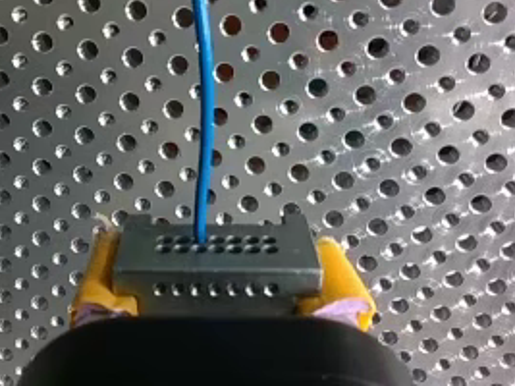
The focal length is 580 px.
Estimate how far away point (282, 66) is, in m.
0.244
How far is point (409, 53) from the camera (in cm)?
23.5
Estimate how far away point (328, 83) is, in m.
0.245
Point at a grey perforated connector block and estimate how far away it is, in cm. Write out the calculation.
Pixel: (242, 275)
Edges: (114, 264), (319, 264)
Apparent size = 319 − 114 = 205 px
Actual size ≈ 4.1 cm
Depth = focal length × actual size ÷ apparent size = 580 × 4.1 ÷ 205 = 11.6 cm
